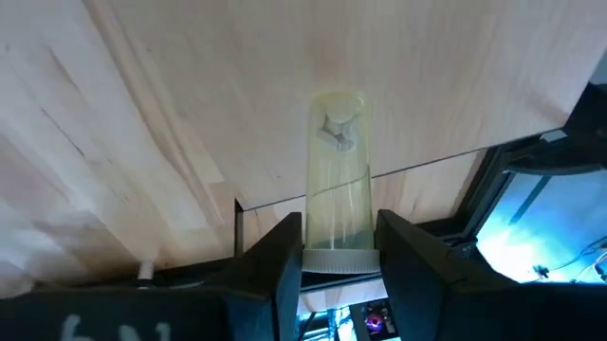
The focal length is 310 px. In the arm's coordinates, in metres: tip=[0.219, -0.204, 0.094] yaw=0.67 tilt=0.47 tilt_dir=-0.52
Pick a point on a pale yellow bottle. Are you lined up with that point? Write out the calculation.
Pale yellow bottle: pixel (340, 252)
Going straight down, the gripper lands at: (336, 224)
Offset right in the picture ~ -0.004 m
Offset up in the picture ~ 0.007 m (measured in the arm's xy plane; from this camera angle, the point appears below the landing spot)
Picture right, in the arm's axes = (cos(yaw), sin(yaw)) = (cos(0.67), sin(0.67)) = (0.784, 0.621)
Picture up, in the arm's axes = (-sin(yaw), cos(yaw)) = (-0.621, 0.784)
Move = offset right * picture right + offset up * picture up = -0.004 * (0.784, 0.621) + 0.007 * (-0.621, 0.784) = (-0.007, 0.003) m
Target = tip + move = (0.219, -0.204) + (-0.007, 0.003) = (0.212, -0.201) m
Distance to move = sqrt((-0.007)**2 + 0.003**2) = 0.008 m
Lined up (within 0.02 m)? 0.008 < 0.02, so yes
